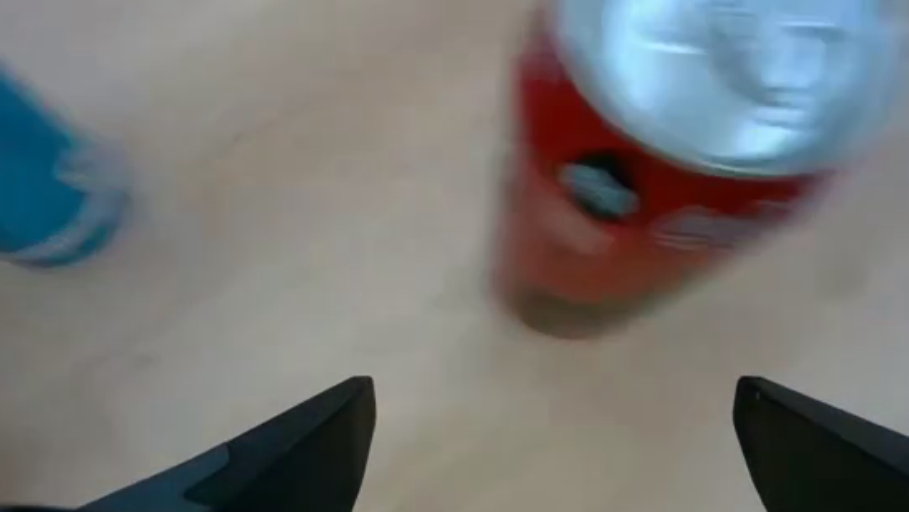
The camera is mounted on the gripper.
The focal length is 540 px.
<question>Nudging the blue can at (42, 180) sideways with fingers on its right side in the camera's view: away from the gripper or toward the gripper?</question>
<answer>away from the gripper</answer>
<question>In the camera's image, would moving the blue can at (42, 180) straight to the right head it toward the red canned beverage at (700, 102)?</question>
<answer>yes</answer>
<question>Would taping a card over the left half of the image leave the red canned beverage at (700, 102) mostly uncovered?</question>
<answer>yes</answer>
